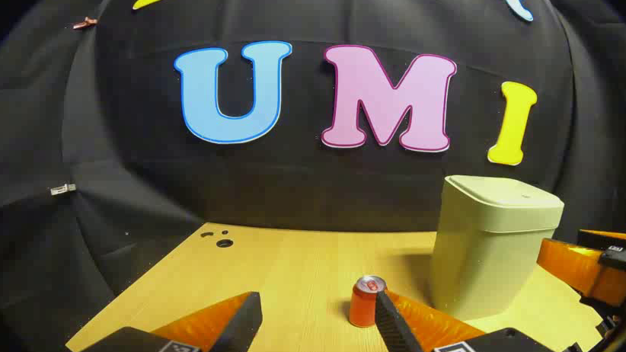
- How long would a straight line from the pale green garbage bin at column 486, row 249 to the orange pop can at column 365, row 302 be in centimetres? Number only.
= 21.3
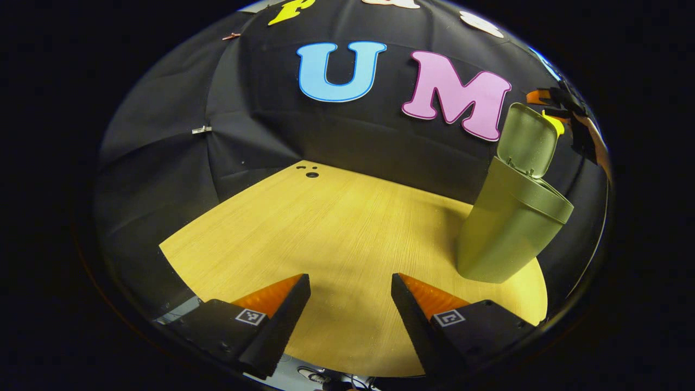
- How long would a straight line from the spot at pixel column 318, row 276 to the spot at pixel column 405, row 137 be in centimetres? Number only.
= 55.1
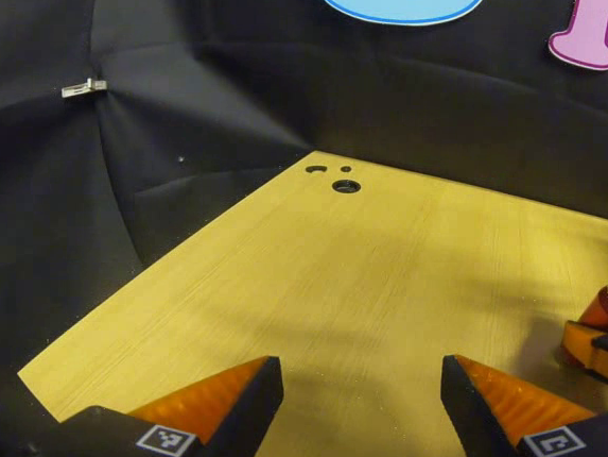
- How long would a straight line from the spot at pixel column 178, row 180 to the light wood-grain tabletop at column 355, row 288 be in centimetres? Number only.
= 56.1
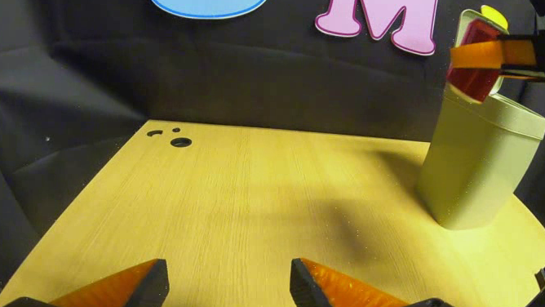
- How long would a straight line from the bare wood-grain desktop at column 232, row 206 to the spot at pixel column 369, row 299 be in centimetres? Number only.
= 36.2
